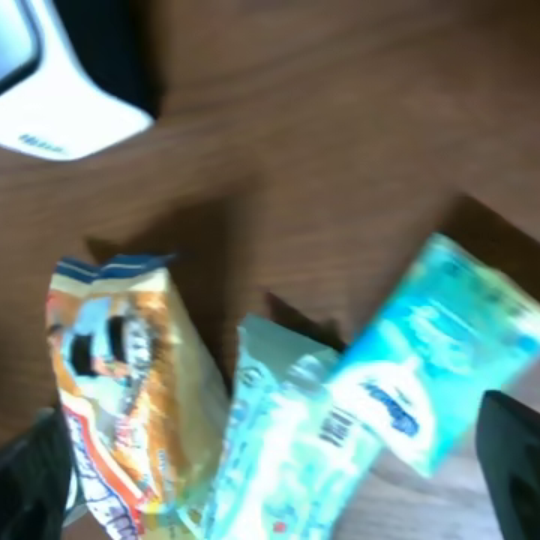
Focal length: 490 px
**Moving the snack bag near (135, 372) horizontally to reach the teal packet near (459, 332): right or left?**
right

**Would going 200 mm forward leave the gripper's fingertips short of the snack bag near (135, 372)?**
no

